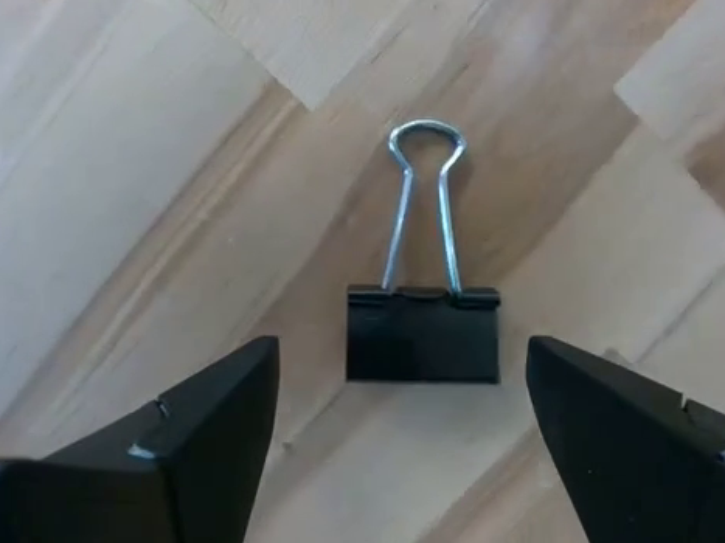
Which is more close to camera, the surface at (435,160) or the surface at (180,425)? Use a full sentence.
Between the surface at (180,425) and the surface at (435,160), the nearer to the camera turns out to be the surface at (180,425).

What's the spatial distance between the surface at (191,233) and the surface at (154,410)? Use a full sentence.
Going straight from the surface at (191,233) to the surface at (154,410) covers 5.4 cm.

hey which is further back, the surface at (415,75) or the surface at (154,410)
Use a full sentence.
In this photo, of the surface at (415,75) and the surface at (154,410), the more distant one is the surface at (415,75).

